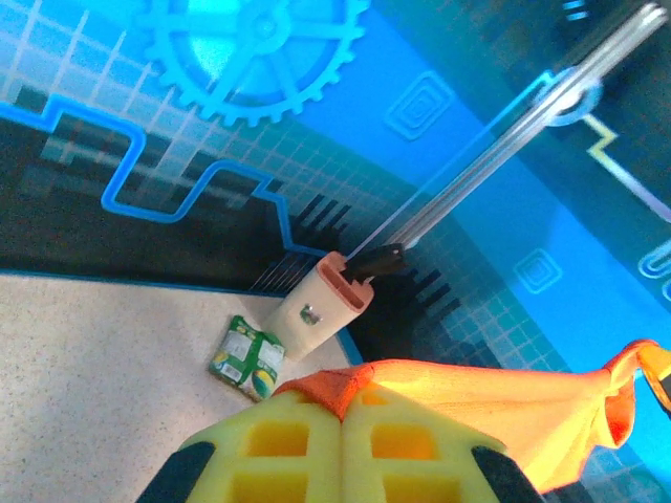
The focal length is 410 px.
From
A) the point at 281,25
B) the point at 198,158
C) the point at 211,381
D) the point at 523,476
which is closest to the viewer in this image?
the point at 523,476

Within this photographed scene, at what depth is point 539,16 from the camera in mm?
676

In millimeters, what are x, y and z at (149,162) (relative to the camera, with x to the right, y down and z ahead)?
(-265, -125, 578)

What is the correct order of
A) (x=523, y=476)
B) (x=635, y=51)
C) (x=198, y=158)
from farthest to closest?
(x=635, y=51), (x=198, y=158), (x=523, y=476)

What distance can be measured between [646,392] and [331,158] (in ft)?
2.17

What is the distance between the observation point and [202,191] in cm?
66.3

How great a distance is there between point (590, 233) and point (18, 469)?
948 mm

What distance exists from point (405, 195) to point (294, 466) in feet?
2.95

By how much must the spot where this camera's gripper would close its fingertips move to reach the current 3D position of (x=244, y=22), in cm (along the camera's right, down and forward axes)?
(-11.1, -31.1, 39.6)

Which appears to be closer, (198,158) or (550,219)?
(198,158)

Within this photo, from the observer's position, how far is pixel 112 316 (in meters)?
0.66

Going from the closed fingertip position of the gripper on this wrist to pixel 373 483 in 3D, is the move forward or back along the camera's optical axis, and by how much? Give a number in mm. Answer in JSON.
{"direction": "back", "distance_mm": 38}

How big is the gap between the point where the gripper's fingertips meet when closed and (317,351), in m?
0.89

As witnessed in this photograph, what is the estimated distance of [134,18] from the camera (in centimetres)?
43.6

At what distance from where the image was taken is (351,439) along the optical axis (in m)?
0.06

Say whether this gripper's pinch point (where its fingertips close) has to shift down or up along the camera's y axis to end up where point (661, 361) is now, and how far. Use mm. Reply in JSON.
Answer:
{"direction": "down", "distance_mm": 77}

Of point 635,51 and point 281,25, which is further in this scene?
point 635,51

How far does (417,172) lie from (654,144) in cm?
42.7

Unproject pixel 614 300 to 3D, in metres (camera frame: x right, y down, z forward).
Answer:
(0.509, 0.090, 0.736)

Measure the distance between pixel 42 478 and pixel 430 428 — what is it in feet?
1.90

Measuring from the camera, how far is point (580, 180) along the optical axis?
0.80 m

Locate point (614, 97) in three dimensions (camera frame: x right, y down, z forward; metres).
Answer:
(0.540, -0.296, 0.780)

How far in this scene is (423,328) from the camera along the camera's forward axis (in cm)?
97.8

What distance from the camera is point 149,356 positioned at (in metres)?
0.66

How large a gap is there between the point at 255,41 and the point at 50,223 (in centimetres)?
38.8

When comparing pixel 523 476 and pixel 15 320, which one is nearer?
pixel 523 476

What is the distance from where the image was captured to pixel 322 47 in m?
0.56
